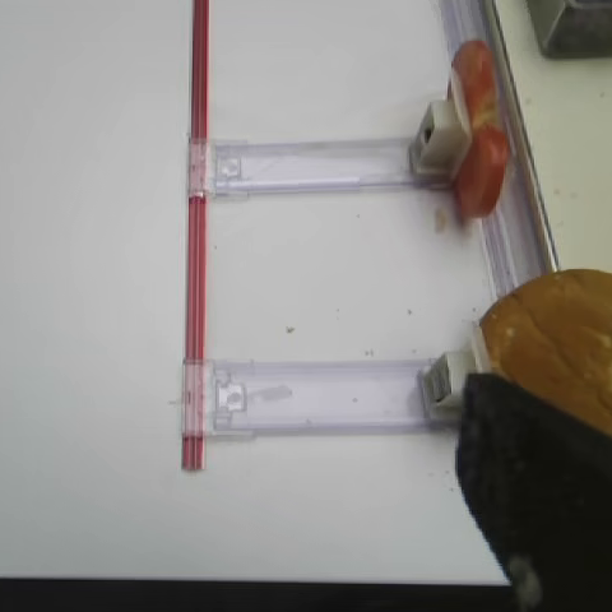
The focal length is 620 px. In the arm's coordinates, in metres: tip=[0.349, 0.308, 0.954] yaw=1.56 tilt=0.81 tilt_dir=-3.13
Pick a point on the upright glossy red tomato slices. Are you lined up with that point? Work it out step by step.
Upright glossy red tomato slices: at (477, 148)
Spot straight below the gripper: (231, 511)
Error right in the image ≈ 0.126 m
Error up in the image ≈ 0.162 m
Image right, in the arm's axes = (cos(yaw), sin(yaw)) = (cos(1.56), sin(1.56)) = (0.011, 1.000)
Image up, in the arm's axes = (-sin(yaw), cos(yaw)) = (-1.000, 0.011)
Move = error right · image right + error up · image up = 0.126 · (0.011, 1.000) + 0.162 · (-1.000, 0.011) = (-0.161, 0.128) m
New position = tip + move = (0.349, 0.308) + (-0.161, 0.128) = (0.188, 0.436) m
Distance to move = √((-0.161)² + 0.128²) = 0.206 m
Lined up (within 0.02 m)? 0.206 ≥ 0.02, so no
